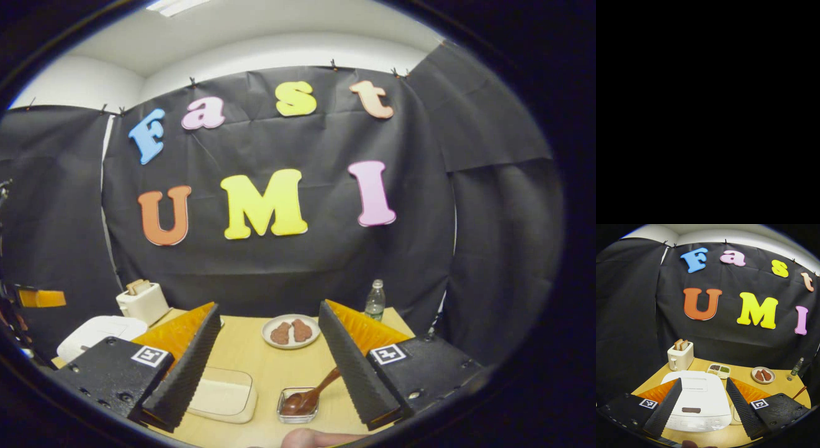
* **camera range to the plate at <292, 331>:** 60cm
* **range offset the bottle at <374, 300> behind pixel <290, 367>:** 9cm
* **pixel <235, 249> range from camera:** 82cm
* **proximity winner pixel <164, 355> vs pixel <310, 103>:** pixel <164, 355>
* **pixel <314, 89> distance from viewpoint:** 85cm
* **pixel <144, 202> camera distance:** 78cm
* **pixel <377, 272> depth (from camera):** 81cm
